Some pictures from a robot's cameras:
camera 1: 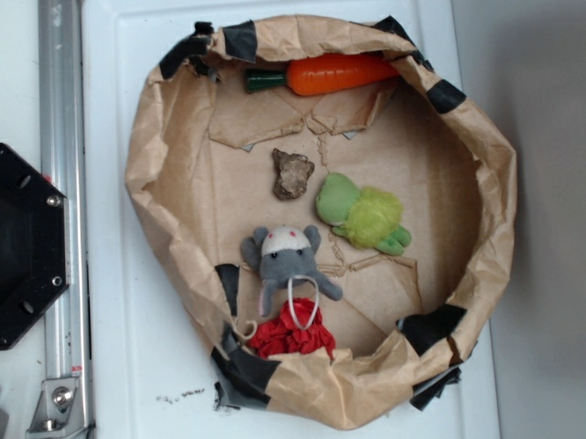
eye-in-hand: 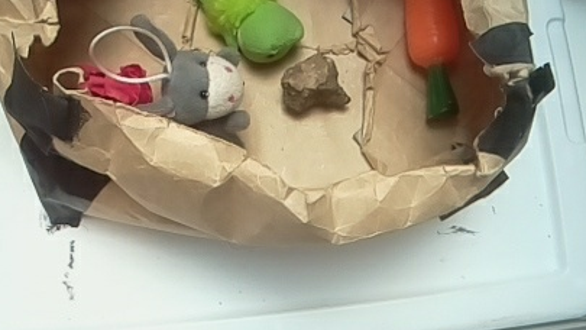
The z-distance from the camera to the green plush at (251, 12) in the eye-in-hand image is 11 inches.
